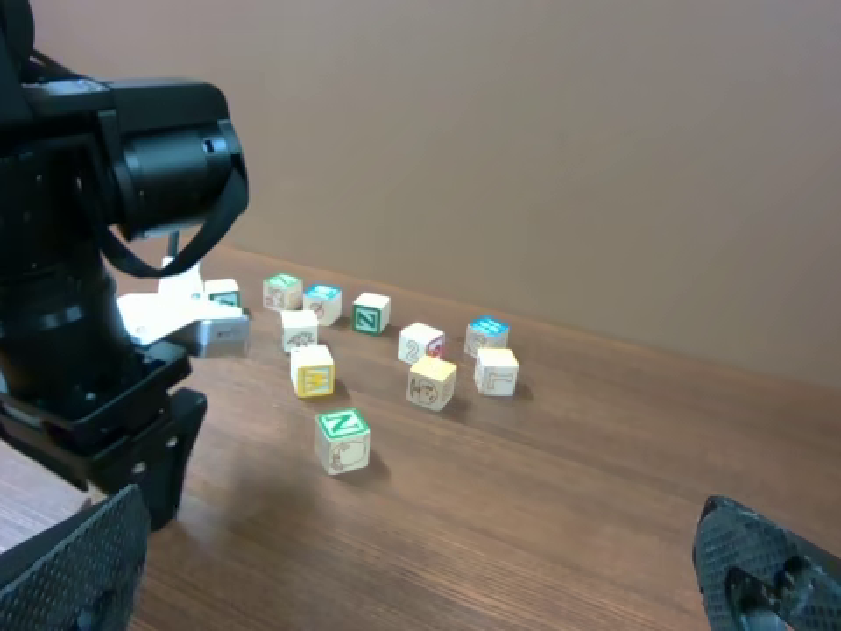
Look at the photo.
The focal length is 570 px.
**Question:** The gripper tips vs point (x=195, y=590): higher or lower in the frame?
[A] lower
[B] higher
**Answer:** [B]

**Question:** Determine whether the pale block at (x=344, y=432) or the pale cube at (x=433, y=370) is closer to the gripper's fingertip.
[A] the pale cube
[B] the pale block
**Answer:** [B]

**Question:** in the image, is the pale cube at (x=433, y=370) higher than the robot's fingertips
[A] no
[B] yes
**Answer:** [B]

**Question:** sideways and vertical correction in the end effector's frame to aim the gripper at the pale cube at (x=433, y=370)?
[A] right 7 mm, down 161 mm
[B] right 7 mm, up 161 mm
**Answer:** [A]

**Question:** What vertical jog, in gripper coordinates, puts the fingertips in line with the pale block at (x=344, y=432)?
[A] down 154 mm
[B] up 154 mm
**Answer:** [A]

